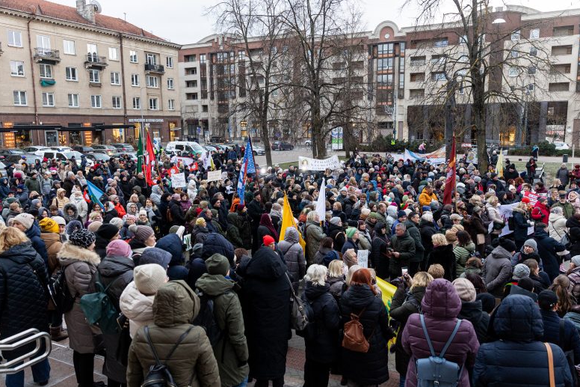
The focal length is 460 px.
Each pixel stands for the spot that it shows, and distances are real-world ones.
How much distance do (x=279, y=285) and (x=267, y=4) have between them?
2634 cm

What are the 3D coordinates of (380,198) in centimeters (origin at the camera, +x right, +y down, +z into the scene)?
(261, 15, 1333)

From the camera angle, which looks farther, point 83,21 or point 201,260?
point 83,21

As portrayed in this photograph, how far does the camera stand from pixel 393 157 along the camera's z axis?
85.4ft

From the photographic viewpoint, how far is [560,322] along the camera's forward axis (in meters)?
4.09

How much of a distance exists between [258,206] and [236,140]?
57810mm

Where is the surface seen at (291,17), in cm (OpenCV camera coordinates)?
(7, -1041, 2753)

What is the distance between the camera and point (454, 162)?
11542mm

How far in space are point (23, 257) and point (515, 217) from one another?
28.4ft

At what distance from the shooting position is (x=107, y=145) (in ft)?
138

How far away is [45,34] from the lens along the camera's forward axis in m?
50.0

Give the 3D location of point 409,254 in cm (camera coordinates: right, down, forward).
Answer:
(221, 112, 854)

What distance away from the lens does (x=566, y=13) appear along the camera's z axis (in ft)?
190

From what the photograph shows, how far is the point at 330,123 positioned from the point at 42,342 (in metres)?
26.6

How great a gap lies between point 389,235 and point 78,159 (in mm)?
27963

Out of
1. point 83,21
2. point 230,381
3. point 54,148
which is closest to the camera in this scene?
point 230,381

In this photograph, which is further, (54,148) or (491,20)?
(54,148)

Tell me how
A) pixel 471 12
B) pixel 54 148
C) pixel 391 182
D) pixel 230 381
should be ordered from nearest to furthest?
pixel 230 381 < pixel 391 182 < pixel 471 12 < pixel 54 148

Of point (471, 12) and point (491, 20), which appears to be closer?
point (471, 12)

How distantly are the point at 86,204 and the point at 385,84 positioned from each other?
59.3m

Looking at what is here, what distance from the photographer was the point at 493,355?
3211mm

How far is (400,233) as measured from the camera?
857cm

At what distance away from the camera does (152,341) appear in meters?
3.04
